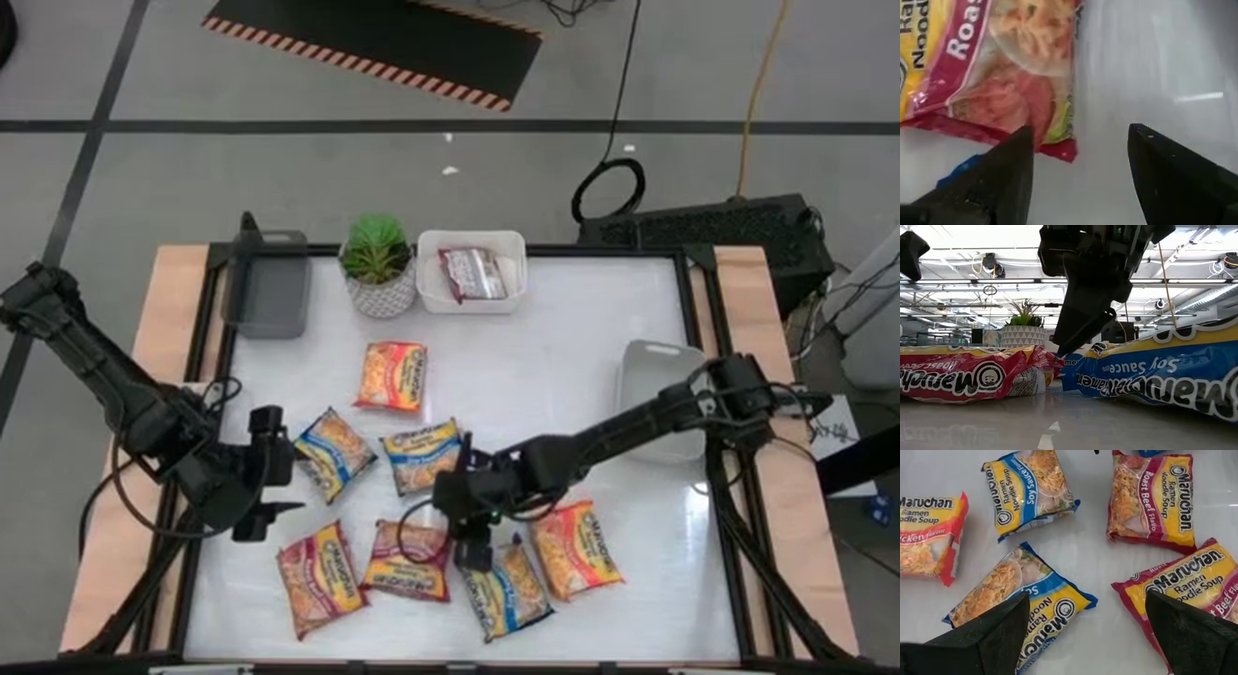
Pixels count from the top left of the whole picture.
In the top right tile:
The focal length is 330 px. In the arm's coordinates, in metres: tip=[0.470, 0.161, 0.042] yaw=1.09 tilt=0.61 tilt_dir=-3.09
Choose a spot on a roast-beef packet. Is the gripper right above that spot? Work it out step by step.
Roast-beef packet: pixel (977, 9)
Where the gripper would land: (1099, 136)
Error right in the image ≈ -0.039 m
Error up in the image ≈ 0.049 m
Image right, in the arm's axes = (cos(yaw), sin(yaw)) = (cos(1.09), sin(1.09)) = (0.462, 0.887)
Image up, in the arm's axes = (-sin(yaw), cos(yaw)) = (-0.887, 0.462)
Move = error right × image right + error up × image up = -0.039 × (0.462, 0.887) + 0.049 × (-0.887, 0.462) = (-0.061, -0.012) m
Target = tip + move = (0.470, 0.161) + (-0.061, -0.012) = (0.409, 0.149) m
Length of the move = √((-0.061)² + (-0.012)²) = 0.062 m
Lined up (within 0.02 m)? 0.062 ≥ 0.02, so no
